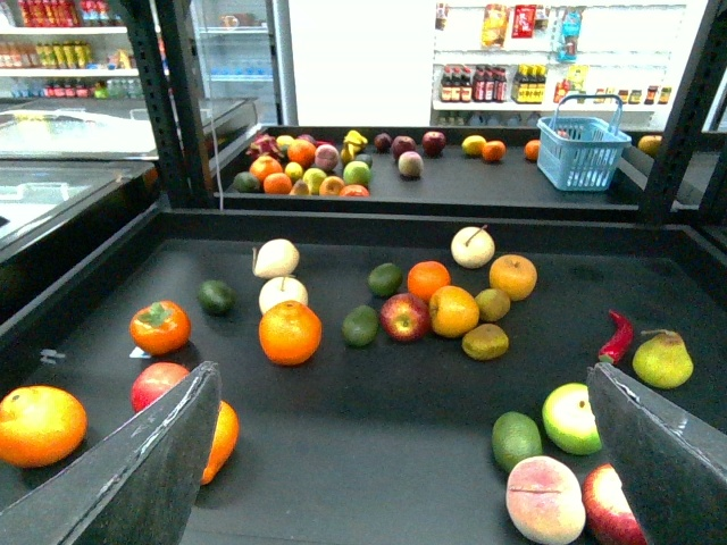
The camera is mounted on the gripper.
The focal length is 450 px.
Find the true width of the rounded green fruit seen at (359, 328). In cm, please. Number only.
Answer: 5.8
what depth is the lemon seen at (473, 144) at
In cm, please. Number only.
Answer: 170.7
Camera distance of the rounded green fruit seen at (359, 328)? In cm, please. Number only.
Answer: 73.6
